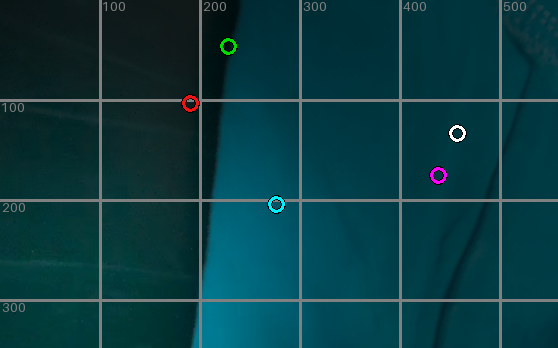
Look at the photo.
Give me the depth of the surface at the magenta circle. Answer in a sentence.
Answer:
From where the picture was taken, the surface at the magenta circle is about 9.1 cm away.
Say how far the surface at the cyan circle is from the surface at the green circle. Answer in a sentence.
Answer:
As the crow flies, the surface at the cyan circle to the surface at the green circle is 2.6 cm.
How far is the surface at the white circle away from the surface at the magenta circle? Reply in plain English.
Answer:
Straight-line distance, the surface at the white circle to the surface at the magenta circle: 0.9 cm.
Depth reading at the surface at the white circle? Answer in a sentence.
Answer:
The surface at the white circle lies at roughly 9.1 cm from the camera.
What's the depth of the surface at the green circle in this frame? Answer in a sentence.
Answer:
From the viewpoint of this photo, the surface at the green circle is 7.8 cm away.
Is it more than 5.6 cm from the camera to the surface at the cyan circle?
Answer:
yes
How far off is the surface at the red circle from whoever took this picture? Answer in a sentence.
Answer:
In this image, the depth of the surface at the red circle is roughly 7.9 cm.
